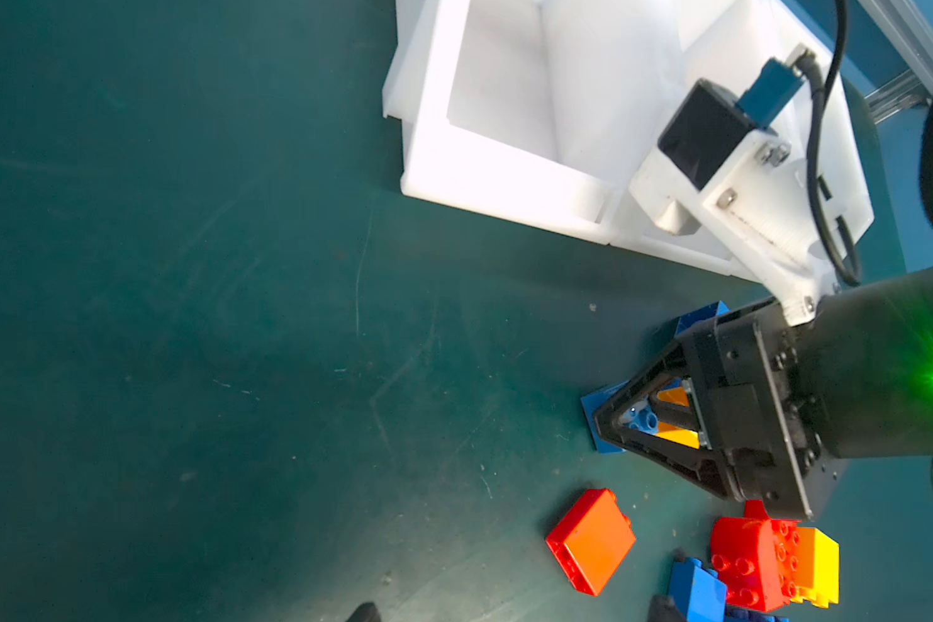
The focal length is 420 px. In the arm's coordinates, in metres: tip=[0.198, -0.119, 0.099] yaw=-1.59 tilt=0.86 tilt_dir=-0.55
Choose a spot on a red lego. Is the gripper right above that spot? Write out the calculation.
Red lego: pixel (753, 544)
Going straight down, the gripper lands at: (390, 545)
Offset right in the picture: about 0.212 m
Offset up in the picture: about -0.014 m
Picture right, in the arm's axes = (cos(yaw), sin(yaw)) = (cos(-1.59), sin(-1.59)) = (-0.019, -1.000)
Picture up, in the arm's axes = (-sin(yaw), cos(yaw)) = (1.000, -0.019)
Move = offset right * picture right + offset up * picture up = 0.212 * (-0.019, -1.000) + (-0.014) * (1.000, -0.019) = (-0.018, -0.212) m
Target = tip + move = (0.198, -0.119) + (-0.018, -0.212) = (0.180, -0.331) m
Length of the move = sqrt((-0.018)^2 + (-0.212)^2) = 0.213 m
Lined up (within 0.02 m)? 0.213 >= 0.02, so no
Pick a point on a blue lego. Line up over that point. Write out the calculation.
Blue lego: pixel (694, 588)
Going straight down, the gripper lands at: (390, 545)
Offset right in the picture: about 0.170 m
Offset up in the picture: about -0.034 m
Picture right, in the arm's axes = (cos(yaw), sin(yaw)) = (cos(-1.59), sin(-1.59)) = (-0.019, -1.000)
Picture up, in the arm's axes = (-sin(yaw), cos(yaw)) = (1.000, -0.019)
Move = offset right * picture right + offset up * picture up = 0.170 * (-0.019, -1.000) + (-0.034) * (1.000, -0.019) = (-0.037, -0.169) m
Target = tip + move = (0.198, -0.119) + (-0.037, -0.169) = (0.161, -0.288) m
Length of the move = sqrt((-0.037)^2 + (-0.169)^2) = 0.173 m
Lined up to begin with (within 0.02 m)? 0.173 >= 0.02, so no
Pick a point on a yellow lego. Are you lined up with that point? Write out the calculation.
Yellow lego: pixel (820, 549)
Going straight down, the gripper lands at: (390, 545)
Offset right in the picture: about 0.283 m
Offset up in the picture: about -0.022 m
Picture right, in the arm's axes = (cos(yaw), sin(yaw)) = (cos(-1.59), sin(-1.59)) = (-0.019, -1.000)
Picture up, in the arm's axes = (-sin(yaw), cos(yaw)) = (1.000, -0.019)
Move = offset right * picture right + offset up * picture up = 0.283 * (-0.019, -1.000) + (-0.022) * (1.000, -0.019) = (-0.027, -0.283) m
Target = tip + move = (0.198, -0.119) + (-0.027, -0.283) = (0.171, -0.402) m
Length of the move = sqrt((-0.027)^2 + (-0.283)^2) = 0.284 m
Lined up (within 0.02 m)? 0.284 >= 0.02, so no
